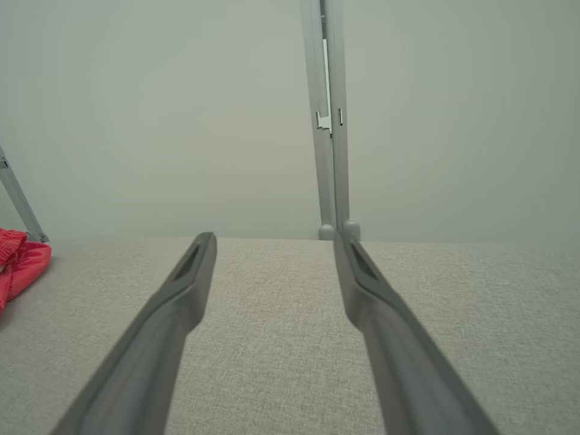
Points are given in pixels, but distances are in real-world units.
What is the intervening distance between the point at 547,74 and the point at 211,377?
2.181ft

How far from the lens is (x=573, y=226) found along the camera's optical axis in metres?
0.60

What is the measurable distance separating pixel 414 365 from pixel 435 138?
0.60 metres

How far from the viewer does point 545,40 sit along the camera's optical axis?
48.7 cm

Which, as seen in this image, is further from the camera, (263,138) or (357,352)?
(263,138)

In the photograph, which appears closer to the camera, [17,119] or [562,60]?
[562,60]

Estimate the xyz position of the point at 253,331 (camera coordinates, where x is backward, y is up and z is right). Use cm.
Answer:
(-25.5, -9.9, -3.1)

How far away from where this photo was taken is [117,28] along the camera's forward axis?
59.0 cm

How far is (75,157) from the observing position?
2.436 ft

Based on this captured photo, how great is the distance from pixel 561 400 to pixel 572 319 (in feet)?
0.27

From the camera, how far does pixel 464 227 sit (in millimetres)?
643

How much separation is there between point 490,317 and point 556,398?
70mm

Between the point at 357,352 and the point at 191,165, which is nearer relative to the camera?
the point at 357,352

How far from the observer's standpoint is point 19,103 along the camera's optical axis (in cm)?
70.5

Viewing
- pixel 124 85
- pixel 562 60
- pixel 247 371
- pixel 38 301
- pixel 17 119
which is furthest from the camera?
pixel 17 119

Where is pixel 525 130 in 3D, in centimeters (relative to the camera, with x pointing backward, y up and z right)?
(-54.7, 15.3, 41.5)

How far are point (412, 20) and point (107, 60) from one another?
24.53 inches

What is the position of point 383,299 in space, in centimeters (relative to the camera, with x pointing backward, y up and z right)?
(-8.0, -2.1, 2.4)

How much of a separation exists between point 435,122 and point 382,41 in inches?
6.90

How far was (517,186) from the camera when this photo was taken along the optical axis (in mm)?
588

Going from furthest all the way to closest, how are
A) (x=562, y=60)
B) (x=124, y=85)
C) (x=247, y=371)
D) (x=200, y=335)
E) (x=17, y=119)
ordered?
1. (x=17, y=119)
2. (x=124, y=85)
3. (x=562, y=60)
4. (x=200, y=335)
5. (x=247, y=371)

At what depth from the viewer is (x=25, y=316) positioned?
0.31m

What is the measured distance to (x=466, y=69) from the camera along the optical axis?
52.6 centimetres
